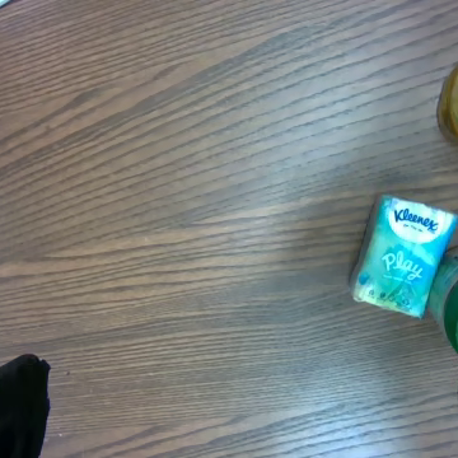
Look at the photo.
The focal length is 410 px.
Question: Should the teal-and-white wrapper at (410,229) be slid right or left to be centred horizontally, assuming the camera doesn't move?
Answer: left

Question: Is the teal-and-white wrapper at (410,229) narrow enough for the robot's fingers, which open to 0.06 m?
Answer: yes

